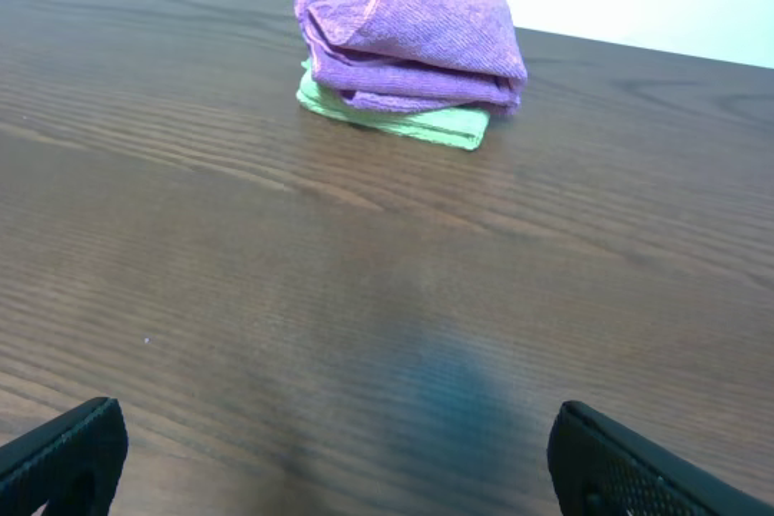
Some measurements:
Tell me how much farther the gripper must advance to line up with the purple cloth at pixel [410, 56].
About 26.3 centimetres.
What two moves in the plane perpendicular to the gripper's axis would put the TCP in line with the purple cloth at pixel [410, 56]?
Right: 5.1 centimetres, up: 5.7 centimetres.
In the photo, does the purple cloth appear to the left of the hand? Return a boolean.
False
